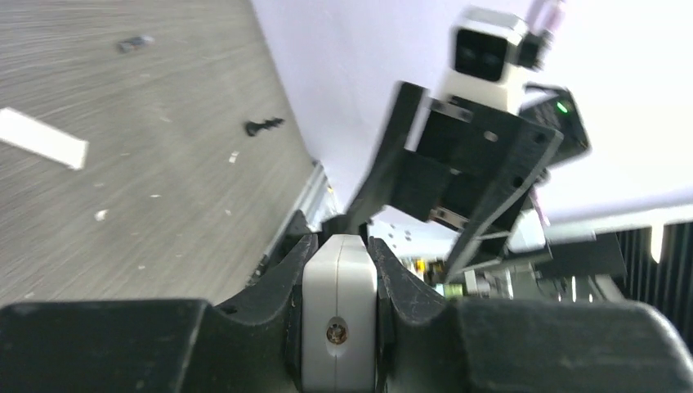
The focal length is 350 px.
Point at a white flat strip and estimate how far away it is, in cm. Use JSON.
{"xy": [41, 137], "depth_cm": 27.7}
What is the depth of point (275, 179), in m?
0.64
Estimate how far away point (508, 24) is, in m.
0.22
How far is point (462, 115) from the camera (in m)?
0.26
